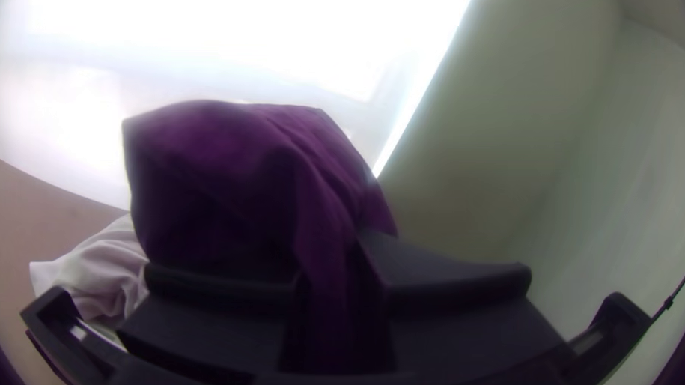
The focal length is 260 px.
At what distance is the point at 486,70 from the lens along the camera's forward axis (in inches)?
17.78

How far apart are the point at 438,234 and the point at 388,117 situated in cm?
31.9

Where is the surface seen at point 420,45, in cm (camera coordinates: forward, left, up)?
(44.5, -16.2, 29.6)

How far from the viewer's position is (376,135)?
1.858 ft

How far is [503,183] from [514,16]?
1.283ft

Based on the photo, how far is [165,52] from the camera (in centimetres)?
35.2

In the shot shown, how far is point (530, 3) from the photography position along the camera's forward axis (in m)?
0.341

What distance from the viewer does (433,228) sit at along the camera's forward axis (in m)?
0.625

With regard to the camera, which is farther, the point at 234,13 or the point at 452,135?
the point at 452,135

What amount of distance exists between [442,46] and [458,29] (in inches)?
2.20

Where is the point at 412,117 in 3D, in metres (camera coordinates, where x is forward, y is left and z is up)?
(0.553, -0.159, 0.169)

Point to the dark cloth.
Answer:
[219,177]

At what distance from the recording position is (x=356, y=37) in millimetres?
417

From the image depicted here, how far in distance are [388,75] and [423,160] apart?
216 millimetres

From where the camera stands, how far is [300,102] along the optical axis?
0.483 metres

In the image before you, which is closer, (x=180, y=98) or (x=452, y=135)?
(x=180, y=98)

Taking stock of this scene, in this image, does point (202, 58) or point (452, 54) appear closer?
point (202, 58)

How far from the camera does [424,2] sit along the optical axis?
15.13 inches
